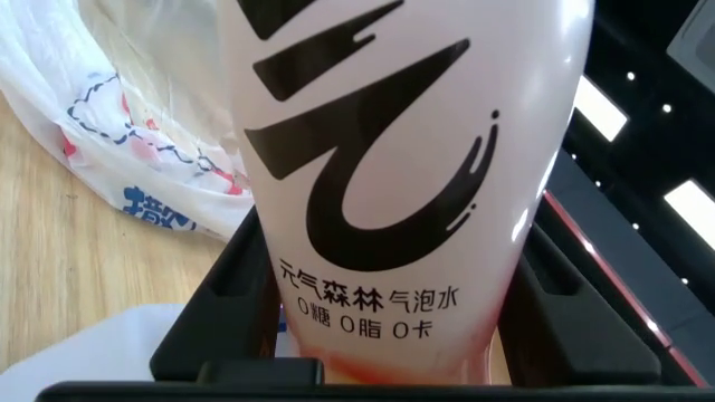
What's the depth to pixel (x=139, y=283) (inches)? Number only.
8.0
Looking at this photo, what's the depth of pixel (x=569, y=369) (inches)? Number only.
2.5
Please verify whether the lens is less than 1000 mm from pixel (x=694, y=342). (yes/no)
no
